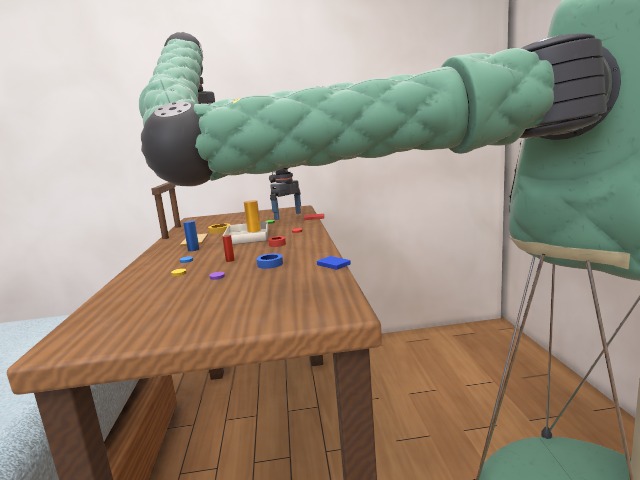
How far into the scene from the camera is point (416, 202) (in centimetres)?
217.0

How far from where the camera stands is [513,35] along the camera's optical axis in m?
2.008

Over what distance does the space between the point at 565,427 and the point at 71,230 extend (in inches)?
90.56

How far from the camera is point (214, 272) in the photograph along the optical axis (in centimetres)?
100.2

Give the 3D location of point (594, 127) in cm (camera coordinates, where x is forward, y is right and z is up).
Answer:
(66.7, 44.6, 18.3)

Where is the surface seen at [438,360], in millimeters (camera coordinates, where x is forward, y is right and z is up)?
(2009, 580, -590)

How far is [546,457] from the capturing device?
1.108 m

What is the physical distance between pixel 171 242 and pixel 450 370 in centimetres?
137.0

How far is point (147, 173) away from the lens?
1.989 meters

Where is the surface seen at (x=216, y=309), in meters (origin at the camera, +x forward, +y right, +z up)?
(0.795, -0.200, -0.135)

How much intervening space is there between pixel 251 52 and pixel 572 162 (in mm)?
1609

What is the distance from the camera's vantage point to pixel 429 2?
6.387ft

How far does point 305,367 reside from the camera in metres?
2.049

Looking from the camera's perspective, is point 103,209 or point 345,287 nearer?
point 345,287

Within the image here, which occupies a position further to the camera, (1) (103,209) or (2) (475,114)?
(1) (103,209)

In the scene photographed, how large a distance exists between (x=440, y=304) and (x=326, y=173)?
3.240 ft

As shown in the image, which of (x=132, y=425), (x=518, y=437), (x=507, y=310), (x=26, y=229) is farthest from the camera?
(x=507, y=310)

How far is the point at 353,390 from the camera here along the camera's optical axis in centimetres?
73.1

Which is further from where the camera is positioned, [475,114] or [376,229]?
[376,229]

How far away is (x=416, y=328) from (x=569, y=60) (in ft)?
6.441

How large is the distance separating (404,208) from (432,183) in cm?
19.5

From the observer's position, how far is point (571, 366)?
184.5cm

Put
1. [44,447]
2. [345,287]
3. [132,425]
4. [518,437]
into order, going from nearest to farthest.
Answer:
[345,287], [44,447], [132,425], [518,437]
